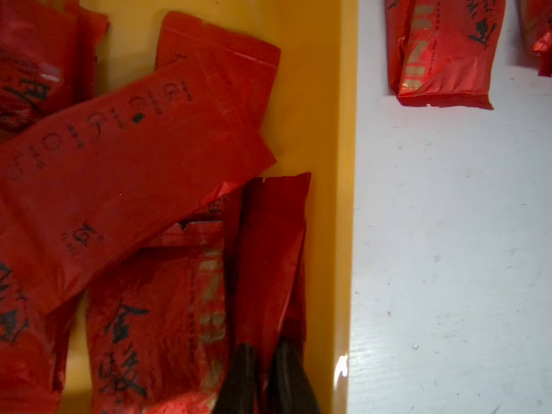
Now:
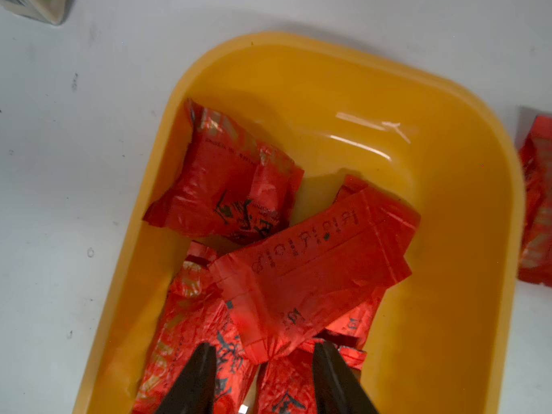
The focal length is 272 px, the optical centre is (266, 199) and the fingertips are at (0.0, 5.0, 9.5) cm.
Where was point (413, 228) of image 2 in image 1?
[273, 67]
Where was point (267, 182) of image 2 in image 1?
[16, 17]
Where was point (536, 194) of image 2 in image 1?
out of view
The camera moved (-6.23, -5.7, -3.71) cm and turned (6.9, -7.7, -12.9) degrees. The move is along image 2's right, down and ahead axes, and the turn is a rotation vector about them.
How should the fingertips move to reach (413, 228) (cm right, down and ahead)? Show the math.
In image 1: (273, 67)
Lens distortion: small
Corrected for the turn = (273, 67) rotated by (-6.9, 7.7, 12.9) degrees = (333, 112)
Shift in y = 112 - 228 = -116 px
Pixels from centre = 112 - 199 = -87 px
Depth = (focal length · move down - pixels from centre · move ahead) / shift = (272 · (-5.7) - (-87) · (-3.71)) / (-116) = (-1550.4 - 322.77) / (-116) = -1873.17 / (-116) = 16.1 cm
Right of the camera = (x - centre x) · depth / focal length = (413 - 266) · 16.1 / 272 = 8.7 cm
Down from the camera = (y - centre y) · depth / focal length = (228 - 199) · 16.1 / 272 = 1.7 cm
From the fingertips = (right, down, depth) - fingertips = (8.7, 1.7, 16.1) - (0.0, 5.0, 9.5) = (8.7, -3.3, 6.6) cm
Between the fingers? no
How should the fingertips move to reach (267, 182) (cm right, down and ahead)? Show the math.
In image 1: (16, 17)
Lens distortion: small
Corrected for the turn = (16, 17) rotated by (-6.9, 7.7, 12.9) degrees = (125, 36)
Shift in y = 36 - 182 = -146 px
Pixels from centre = 36 - 199 = -163 px
Depth = (focal length · move down - pixels from centre · move ahead) / shift = (272 · (-5.7) - (-163) · (-3.71)) / (-146) = (-1550.4 - 604.73) / (-146) = -2155.13 / (-146) = 14.8 cm
Right of the camera = (x - centre x) · depth / focal length = (267 - 266) · 14.8 / 272 = 0.1 cm
Down from the camera = (y - centre y) · depth / focal length = (182 - 199) · 14.8 / 272 = -0.9 cm
From the fingertips = (right, down, depth) - fingertips = (0.1, -0.9, 14.8) - (0.0, 5.0, 9.5) = (0.1, -5.9, 5.3) cm
Between the fingers? no
